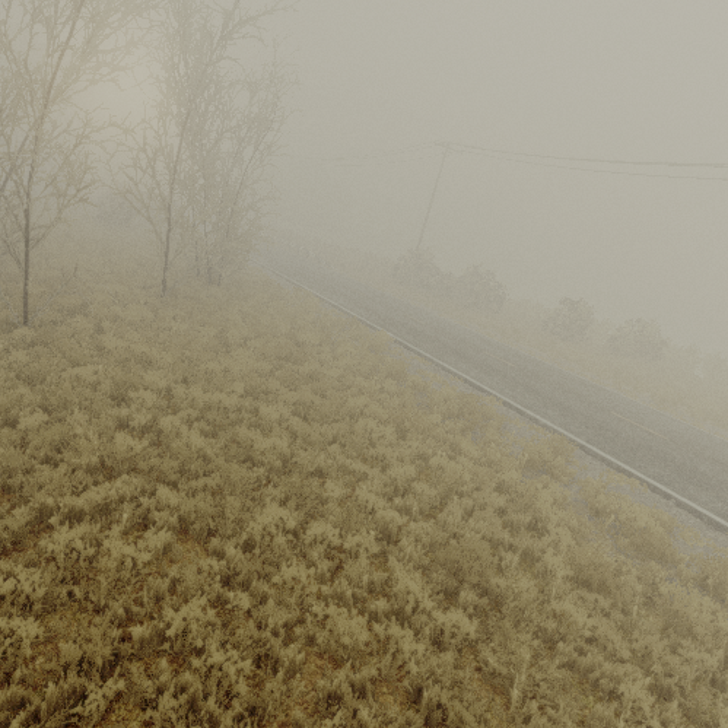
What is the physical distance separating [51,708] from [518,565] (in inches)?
252

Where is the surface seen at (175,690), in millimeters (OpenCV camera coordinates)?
(-1826, 3116, 4649)

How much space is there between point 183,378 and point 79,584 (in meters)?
6.30

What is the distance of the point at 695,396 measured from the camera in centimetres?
2255

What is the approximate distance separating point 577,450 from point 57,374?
1290 cm

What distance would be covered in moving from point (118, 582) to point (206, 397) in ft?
15.6

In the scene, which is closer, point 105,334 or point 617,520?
point 617,520

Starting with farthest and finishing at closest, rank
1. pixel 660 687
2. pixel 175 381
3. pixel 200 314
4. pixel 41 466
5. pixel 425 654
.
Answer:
1. pixel 200 314
2. pixel 175 381
3. pixel 41 466
4. pixel 660 687
5. pixel 425 654

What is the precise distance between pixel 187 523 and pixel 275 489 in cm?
138

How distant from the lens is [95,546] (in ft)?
19.3

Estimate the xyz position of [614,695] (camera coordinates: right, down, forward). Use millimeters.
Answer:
(2792, 3694, 5846)

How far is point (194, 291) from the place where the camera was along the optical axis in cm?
1921

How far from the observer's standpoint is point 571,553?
7815 millimetres

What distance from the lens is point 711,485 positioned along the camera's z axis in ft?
41.1

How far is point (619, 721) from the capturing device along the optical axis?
19.6 ft

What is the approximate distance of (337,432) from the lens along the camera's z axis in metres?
10.3

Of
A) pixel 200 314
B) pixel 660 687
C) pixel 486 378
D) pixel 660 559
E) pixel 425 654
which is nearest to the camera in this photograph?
pixel 425 654

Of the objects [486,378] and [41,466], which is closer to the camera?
[41,466]

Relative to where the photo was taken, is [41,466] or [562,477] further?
[562,477]

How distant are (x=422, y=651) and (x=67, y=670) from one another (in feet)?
11.4

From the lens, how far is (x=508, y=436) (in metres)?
12.9

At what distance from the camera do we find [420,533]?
775cm
